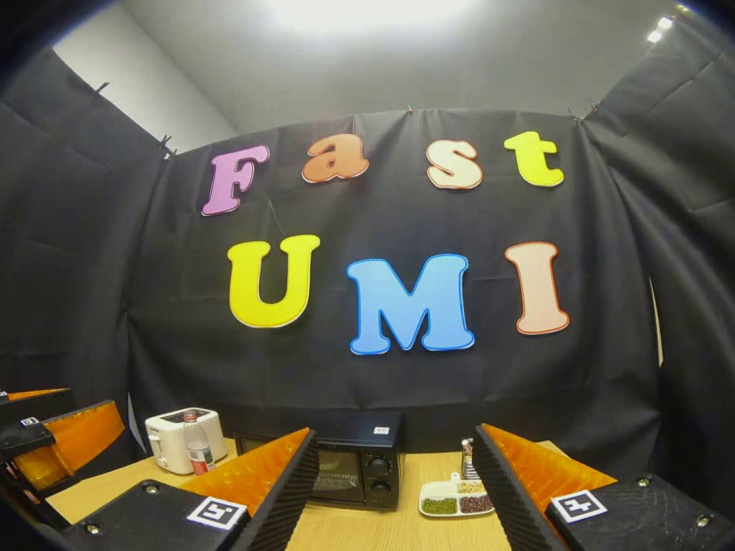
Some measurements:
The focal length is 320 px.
The estimated depth of the point at <357, 240> from the camera is 0.890 meters.
The estimated depth of the white toaster at pixel <173, 437> from the camera is 0.520 meters.
The estimated depth of the oven at pixel <357, 471> from the camera is 0.455 meters.
The estimated depth of the point at <281, 143> from the camera is 1.085 meters.
The estimated depth of the point at <122, 315> from the camera is 0.865 meters.
The estimated depth of the point at <204, 360> from the camera is 0.846 meters.
